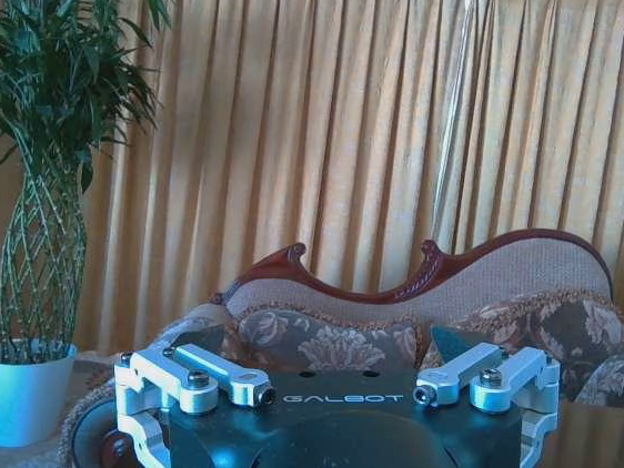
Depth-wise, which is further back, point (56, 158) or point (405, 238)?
point (405, 238)
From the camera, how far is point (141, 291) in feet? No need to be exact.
8
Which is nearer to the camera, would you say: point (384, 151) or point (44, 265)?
point (44, 265)
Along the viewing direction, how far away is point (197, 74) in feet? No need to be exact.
8
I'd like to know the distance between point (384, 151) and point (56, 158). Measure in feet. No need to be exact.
5
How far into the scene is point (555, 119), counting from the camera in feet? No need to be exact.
8
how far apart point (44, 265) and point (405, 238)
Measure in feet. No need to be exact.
6
